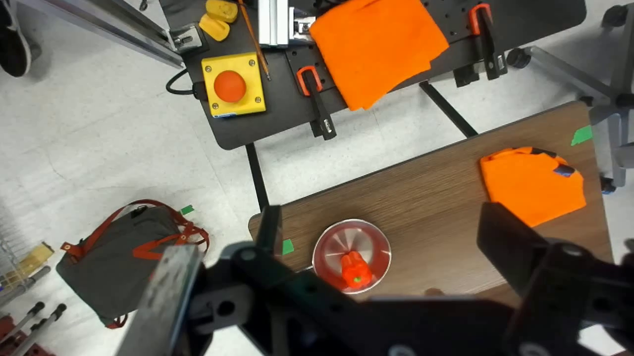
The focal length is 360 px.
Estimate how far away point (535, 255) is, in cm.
12.4
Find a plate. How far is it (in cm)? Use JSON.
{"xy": [346, 239], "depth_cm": 65.1}
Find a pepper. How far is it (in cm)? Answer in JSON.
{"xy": [356, 273], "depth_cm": 61.8}
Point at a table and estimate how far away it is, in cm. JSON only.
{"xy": [430, 218], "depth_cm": 67.0}
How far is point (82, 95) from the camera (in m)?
1.206
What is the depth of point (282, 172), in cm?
134.4
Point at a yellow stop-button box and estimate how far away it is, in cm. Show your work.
Location: (233, 85)
Opposite edges: (228, 55), (238, 114)
Size in pixels = sqrt((238 - 228)^2 + (114 - 55)^2) = 60 px
Real size: about 8.0 cm
Depth = focal length * real size / size in pixels = 360 * 8.0 / 60 = 48.0 cm
